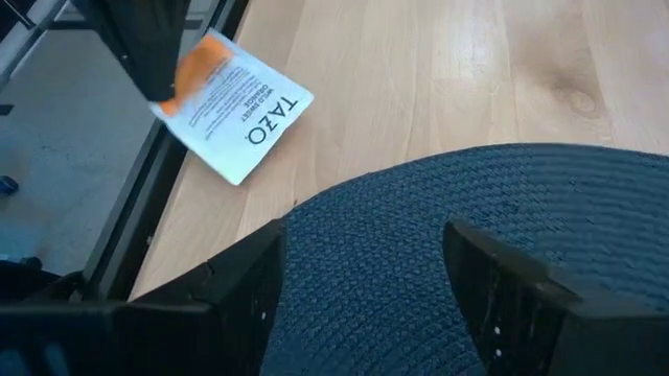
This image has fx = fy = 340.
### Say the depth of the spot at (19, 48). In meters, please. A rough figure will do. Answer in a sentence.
Along the camera's viewing axis, the spot at (19, 48) is 1.72 m out.

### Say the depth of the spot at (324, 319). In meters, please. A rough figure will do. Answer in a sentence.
Along the camera's viewing axis, the spot at (324, 319) is 0.15 m out.

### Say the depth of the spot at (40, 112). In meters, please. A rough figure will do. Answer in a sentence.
Along the camera's viewing axis, the spot at (40, 112) is 1.47 m out.

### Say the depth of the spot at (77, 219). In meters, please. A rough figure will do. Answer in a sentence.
Along the camera's viewing axis, the spot at (77, 219) is 1.17 m out.

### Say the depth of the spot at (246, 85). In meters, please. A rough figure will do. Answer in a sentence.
Along the camera's viewing axis, the spot at (246, 85) is 0.20 m out.

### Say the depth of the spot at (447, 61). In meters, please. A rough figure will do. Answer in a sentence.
Along the camera's viewing axis, the spot at (447, 61) is 0.22 m out.

